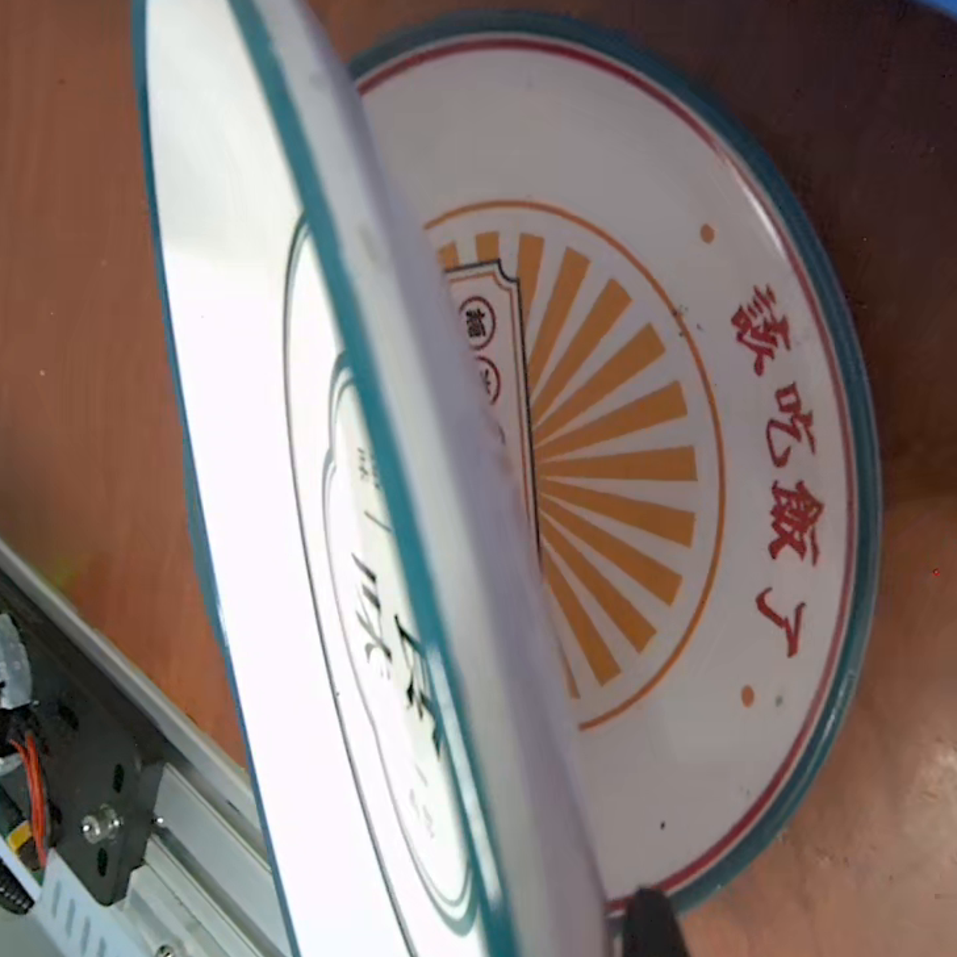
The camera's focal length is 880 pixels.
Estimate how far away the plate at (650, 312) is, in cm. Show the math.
True size ≈ 16.3 cm
Edge pixels: (546, 18), (792, 810)
Size in the image = √((792 − 546)² + (810 − 18)²) = 829 px
Distance from the camera = focal length × true size ÷ size in the image = 880 × 16.3 ÷ 829 = 17.3 cm
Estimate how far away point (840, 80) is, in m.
0.177
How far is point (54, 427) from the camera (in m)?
0.343
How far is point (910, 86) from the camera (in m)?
0.170
